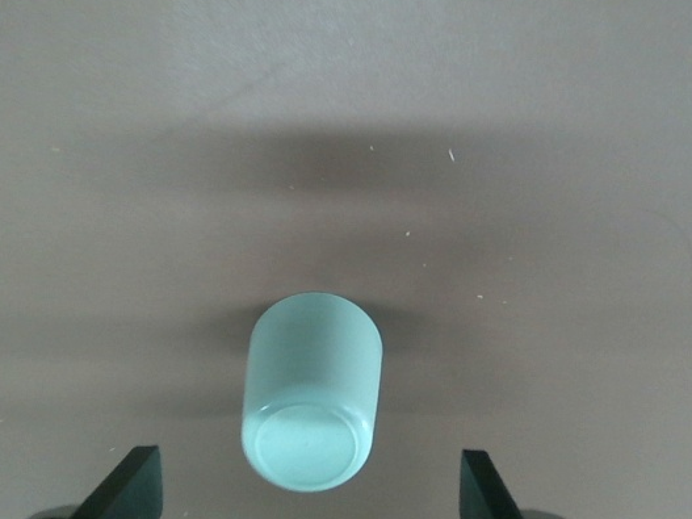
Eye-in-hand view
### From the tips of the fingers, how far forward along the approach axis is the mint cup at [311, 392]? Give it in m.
0.048

